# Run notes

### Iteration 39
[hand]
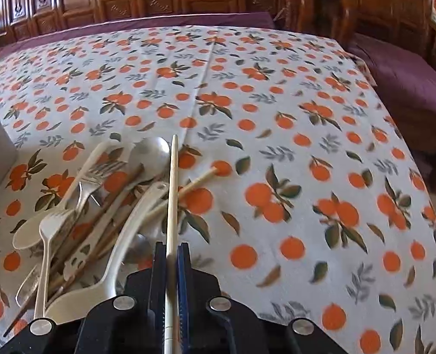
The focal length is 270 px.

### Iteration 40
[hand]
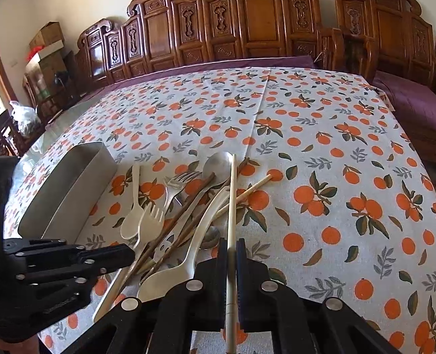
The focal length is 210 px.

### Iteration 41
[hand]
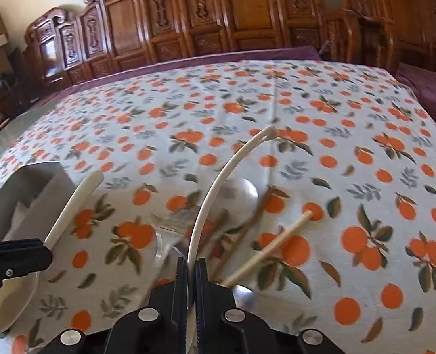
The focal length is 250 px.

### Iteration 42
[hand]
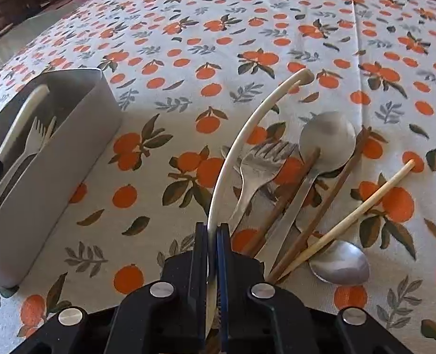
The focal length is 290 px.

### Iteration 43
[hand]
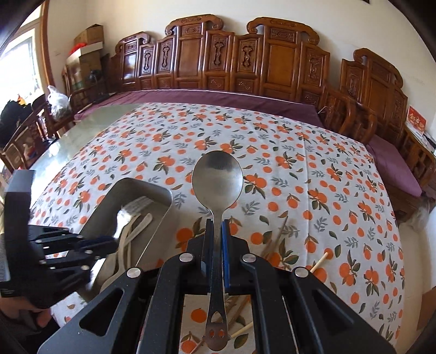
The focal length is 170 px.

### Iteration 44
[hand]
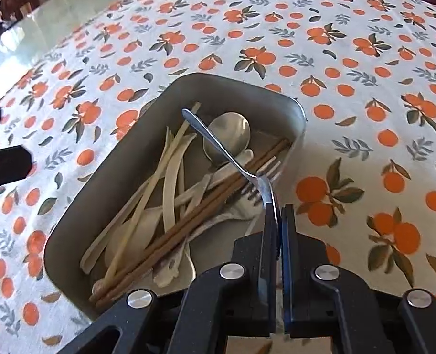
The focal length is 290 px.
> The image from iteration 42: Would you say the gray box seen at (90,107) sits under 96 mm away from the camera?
no
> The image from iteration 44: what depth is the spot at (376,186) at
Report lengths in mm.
223 mm
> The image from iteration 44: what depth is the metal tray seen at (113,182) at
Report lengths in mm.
223 mm
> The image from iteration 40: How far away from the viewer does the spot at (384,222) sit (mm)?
172 mm
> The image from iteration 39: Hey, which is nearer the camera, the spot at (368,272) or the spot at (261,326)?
the spot at (261,326)
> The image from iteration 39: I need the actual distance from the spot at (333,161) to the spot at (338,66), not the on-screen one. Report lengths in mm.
283 mm
